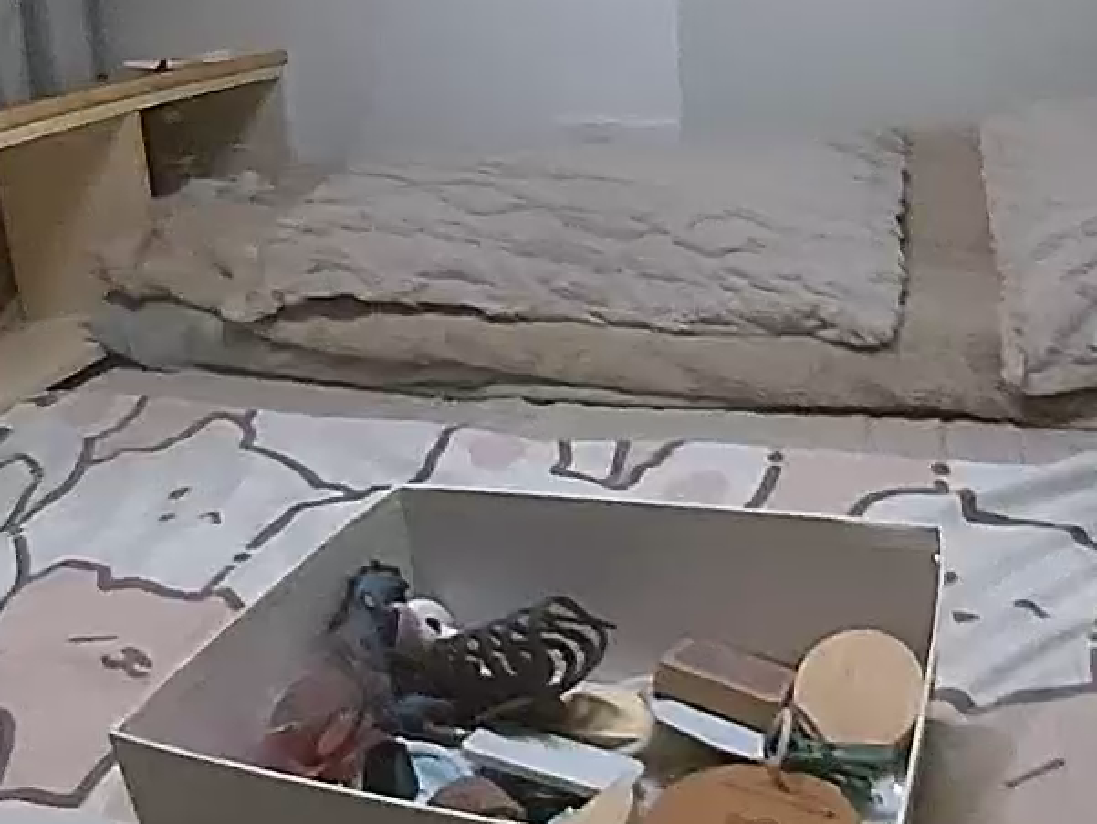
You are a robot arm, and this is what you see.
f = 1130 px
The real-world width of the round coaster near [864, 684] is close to 2.6 inches.
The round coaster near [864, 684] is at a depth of 22.0 inches.
